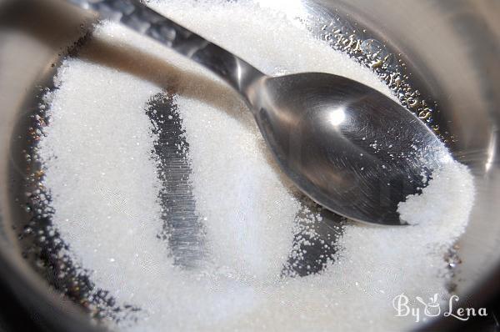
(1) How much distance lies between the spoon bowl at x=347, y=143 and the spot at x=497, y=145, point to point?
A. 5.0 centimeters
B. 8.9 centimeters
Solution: A. 5.0 centimeters
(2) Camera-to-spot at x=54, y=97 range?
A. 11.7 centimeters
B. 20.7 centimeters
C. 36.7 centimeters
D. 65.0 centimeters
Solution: B. 20.7 centimeters
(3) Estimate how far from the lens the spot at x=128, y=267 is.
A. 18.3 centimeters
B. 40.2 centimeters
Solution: A. 18.3 centimeters
